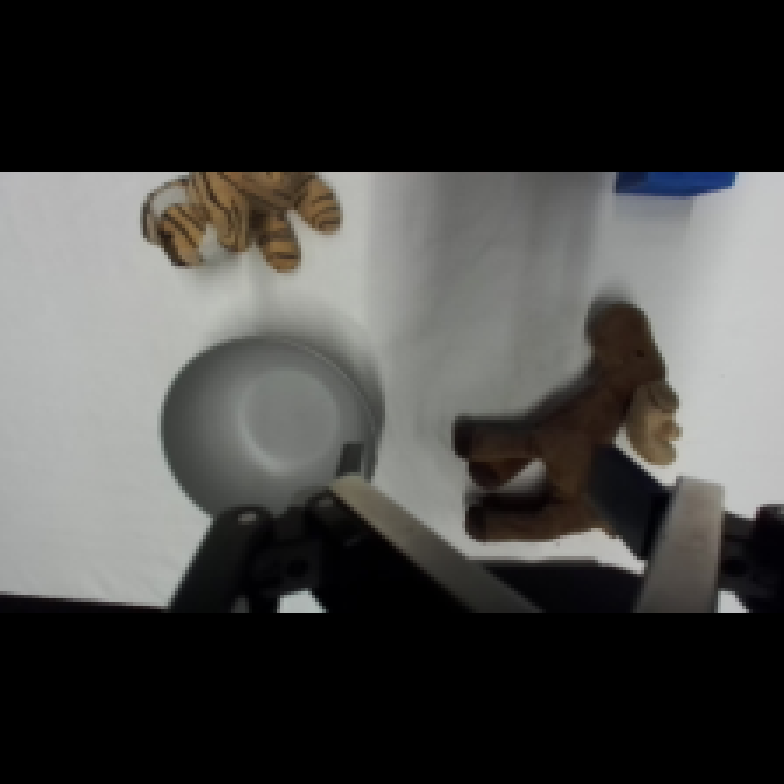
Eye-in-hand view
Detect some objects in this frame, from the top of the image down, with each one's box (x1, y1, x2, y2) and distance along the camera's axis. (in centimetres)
tiger plush toy: [144, 172, 343, 273]; 29.9 cm
brown moose plush toy: [455, 304, 679, 542]; 32.8 cm
gray bowl: [161, 340, 378, 514]; 39.2 cm

